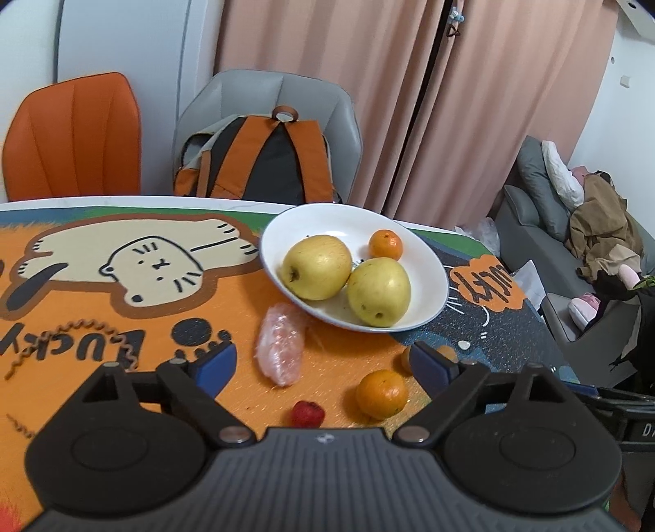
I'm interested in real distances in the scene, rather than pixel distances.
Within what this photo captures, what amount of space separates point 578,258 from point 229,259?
206.5 cm

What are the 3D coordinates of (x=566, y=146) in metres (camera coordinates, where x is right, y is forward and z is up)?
(1.895, 1.652, 0.987)

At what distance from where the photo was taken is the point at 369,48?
1.122 meters

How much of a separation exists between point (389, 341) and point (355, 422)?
0.320ft

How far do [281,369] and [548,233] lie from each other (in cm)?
207.2

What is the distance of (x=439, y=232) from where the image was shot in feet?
1.643

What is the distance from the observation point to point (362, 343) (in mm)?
283

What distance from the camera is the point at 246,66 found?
3.655 ft

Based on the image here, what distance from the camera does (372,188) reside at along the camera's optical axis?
1.641 metres

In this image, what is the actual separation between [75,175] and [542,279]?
2.186 meters

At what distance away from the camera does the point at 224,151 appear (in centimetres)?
60.7

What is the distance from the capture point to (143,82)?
0.692 meters

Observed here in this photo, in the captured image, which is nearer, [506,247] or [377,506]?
[377,506]

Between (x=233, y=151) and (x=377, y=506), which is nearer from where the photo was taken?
(x=377, y=506)

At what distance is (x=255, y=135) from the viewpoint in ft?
2.077

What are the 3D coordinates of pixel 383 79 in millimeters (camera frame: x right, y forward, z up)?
(291, 1247, 943)

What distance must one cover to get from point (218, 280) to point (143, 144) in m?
0.830

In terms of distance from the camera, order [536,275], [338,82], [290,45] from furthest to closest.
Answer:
[536,275], [338,82], [290,45]

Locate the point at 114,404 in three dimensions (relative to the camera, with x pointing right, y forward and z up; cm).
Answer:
(-5.5, 6.1, -3.5)

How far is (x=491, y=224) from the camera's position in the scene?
1.842 metres

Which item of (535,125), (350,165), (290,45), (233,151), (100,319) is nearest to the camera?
(100,319)

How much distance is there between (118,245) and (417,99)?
5.049ft
